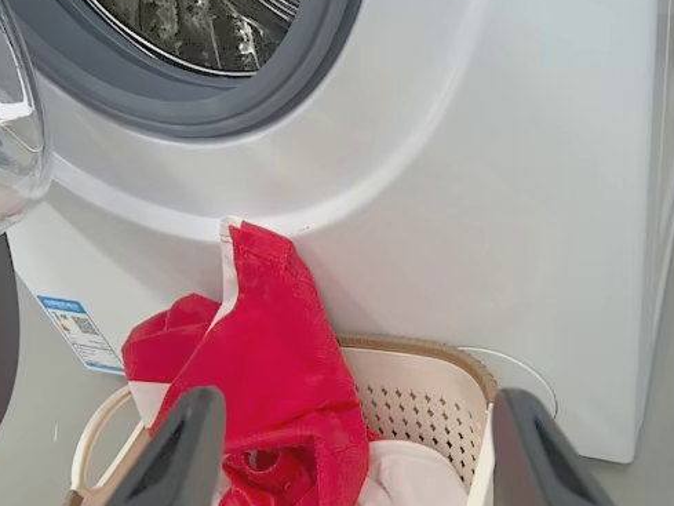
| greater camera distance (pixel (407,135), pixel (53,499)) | Pixel (53,499) |
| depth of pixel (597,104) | 14.3 inches |
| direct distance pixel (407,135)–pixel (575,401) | 9.3 inches |
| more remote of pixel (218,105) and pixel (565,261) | Pixel (218,105) |
